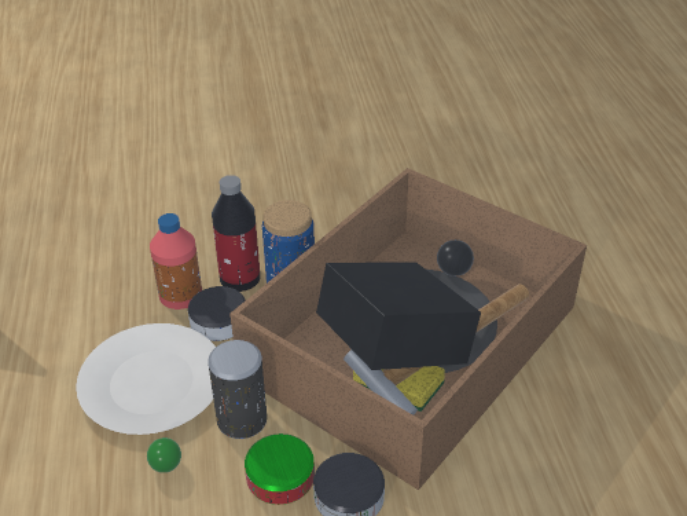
Which of the bottle at (175, 263) and the box at (397, 315) is the camera farther from?
bottle
the camera and the ball at (164, 454) more than 2 m apart? Reply YES or NO.
NO
So how far away from us is pixel (153, 200) in this picture? (in m)
1.57
Is pixel (195, 281) in front of pixel (400, 361), as seen from the camera? Reply YES or NO.
NO
